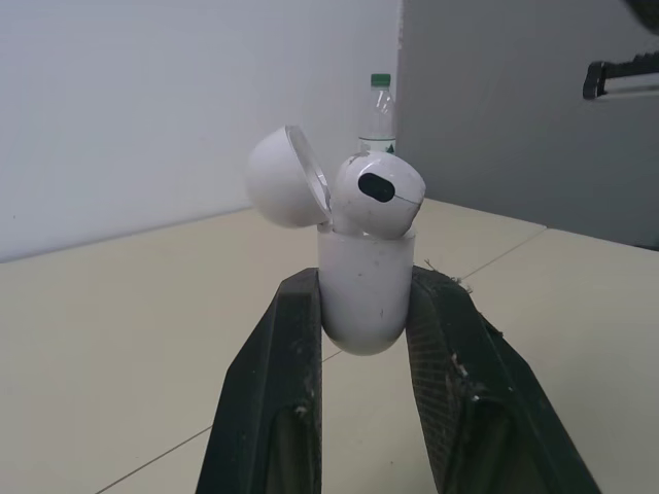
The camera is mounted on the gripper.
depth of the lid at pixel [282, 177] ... 77mm
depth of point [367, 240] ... 79mm
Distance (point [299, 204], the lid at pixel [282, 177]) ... 6mm
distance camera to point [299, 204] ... 79mm
